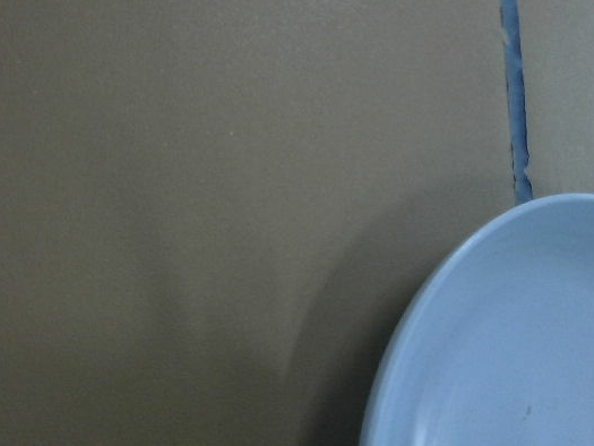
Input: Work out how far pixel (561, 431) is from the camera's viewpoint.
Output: 21.5 cm
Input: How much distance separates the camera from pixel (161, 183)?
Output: 19.6 cm
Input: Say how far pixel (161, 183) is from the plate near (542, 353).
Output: 16.7 cm
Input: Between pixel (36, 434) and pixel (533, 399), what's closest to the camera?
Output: Pixel (36, 434)
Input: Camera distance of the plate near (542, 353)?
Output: 21.5 cm
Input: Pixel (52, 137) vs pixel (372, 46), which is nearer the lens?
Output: Pixel (52, 137)
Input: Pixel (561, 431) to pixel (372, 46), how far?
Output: 18.2 cm
